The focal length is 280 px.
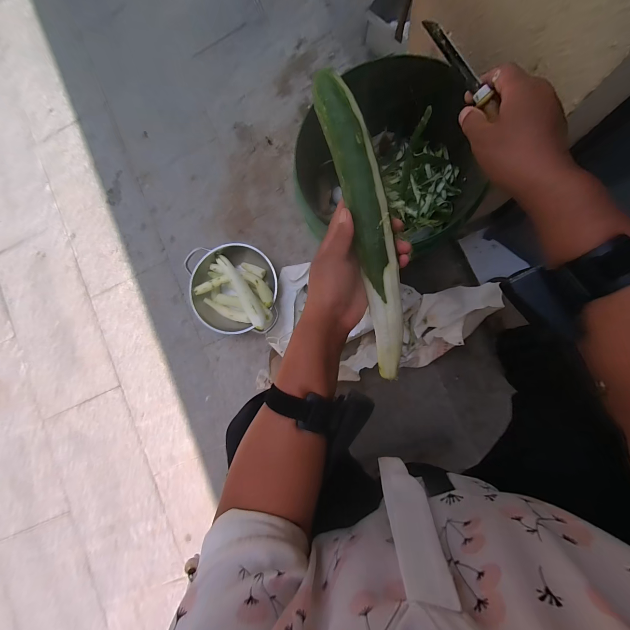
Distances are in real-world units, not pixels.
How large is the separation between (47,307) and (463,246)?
1.27 meters

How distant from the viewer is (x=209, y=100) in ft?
2.79

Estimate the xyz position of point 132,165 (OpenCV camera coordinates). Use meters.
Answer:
(-0.574, -0.471, 0.873)

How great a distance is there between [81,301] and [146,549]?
2.564 feet

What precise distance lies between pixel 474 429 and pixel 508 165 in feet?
2.08

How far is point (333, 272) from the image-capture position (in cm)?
27.1

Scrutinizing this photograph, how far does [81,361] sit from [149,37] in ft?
3.40

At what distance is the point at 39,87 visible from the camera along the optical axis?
90.1 cm

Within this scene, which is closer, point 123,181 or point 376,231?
point 376,231

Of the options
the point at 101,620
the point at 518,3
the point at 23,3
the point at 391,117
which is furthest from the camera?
the point at 23,3

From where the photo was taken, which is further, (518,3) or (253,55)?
(253,55)

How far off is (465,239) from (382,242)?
1.657 ft

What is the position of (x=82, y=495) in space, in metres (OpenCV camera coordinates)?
(-0.717, 0.556, 0.855)

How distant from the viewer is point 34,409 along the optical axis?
35.34 inches

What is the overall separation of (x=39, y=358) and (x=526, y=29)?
138.1 centimetres

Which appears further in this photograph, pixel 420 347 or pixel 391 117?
pixel 420 347

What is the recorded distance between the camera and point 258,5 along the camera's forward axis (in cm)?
83.3

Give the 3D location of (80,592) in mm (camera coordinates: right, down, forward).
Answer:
(-712, 842, 840)

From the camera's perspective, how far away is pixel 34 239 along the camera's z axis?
0.92 metres

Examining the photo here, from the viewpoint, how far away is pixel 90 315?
88.2cm

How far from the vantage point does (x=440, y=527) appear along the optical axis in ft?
0.82

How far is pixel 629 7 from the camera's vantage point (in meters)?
0.24

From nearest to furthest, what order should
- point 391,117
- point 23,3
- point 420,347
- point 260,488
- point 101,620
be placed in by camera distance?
point 260,488 → point 391,117 → point 420,347 → point 101,620 → point 23,3
